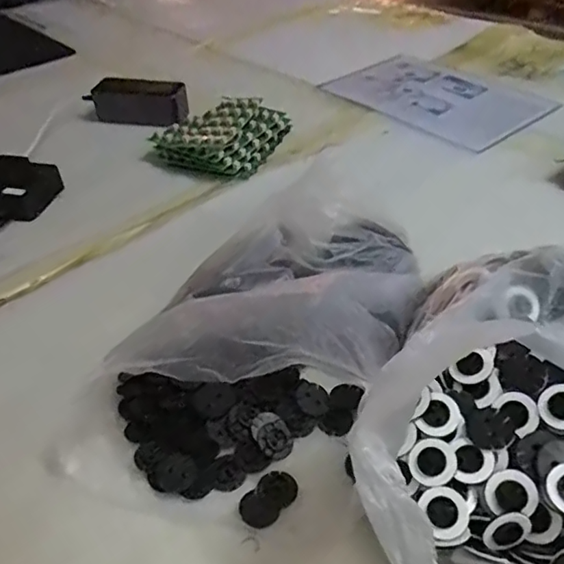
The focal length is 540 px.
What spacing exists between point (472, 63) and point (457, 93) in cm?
13.0

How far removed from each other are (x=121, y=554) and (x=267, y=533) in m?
0.095

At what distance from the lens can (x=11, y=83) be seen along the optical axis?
0.898 metres

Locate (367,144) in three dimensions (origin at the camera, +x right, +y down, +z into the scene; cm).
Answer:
(11.2, -18.0, 70.9)

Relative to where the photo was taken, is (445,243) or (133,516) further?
(445,243)

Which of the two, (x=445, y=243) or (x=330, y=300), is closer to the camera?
(x=330, y=300)

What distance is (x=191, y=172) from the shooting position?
2.190 feet

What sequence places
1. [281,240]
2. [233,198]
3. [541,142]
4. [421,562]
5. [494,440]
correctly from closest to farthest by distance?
[421,562] < [494,440] < [281,240] < [233,198] < [541,142]

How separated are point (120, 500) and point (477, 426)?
23.9cm

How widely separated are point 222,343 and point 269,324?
35mm

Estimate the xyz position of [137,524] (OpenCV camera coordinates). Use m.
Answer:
(-0.096, 0.160, 0.358)

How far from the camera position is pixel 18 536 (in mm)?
360

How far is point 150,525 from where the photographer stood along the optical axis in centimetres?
35.8

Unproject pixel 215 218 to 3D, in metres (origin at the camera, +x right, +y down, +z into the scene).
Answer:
(-0.077, -0.074, 0.632)

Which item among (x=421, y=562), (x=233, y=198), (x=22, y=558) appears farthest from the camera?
(x=233, y=198)

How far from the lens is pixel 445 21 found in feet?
3.423

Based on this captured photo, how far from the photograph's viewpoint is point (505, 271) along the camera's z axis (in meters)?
0.351

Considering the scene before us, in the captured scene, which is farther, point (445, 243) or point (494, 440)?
point (445, 243)

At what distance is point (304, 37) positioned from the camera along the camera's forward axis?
1.115 metres

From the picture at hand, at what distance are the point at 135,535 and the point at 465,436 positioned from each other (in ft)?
0.722

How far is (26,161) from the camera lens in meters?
0.617

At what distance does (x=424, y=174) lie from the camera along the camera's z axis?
0.665 meters

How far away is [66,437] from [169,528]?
0.108 m
